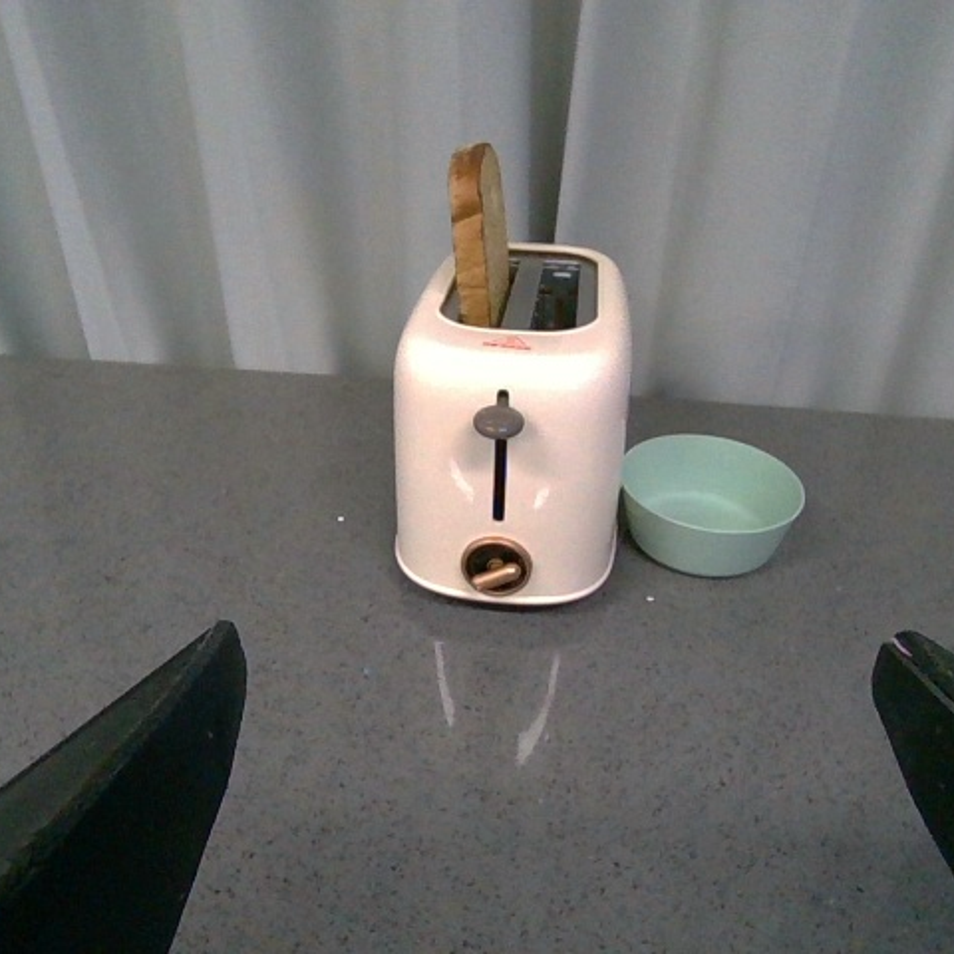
**Distance, please: fingertips to the cream toaster @ 511,412. A rough figure will do.**
28 cm

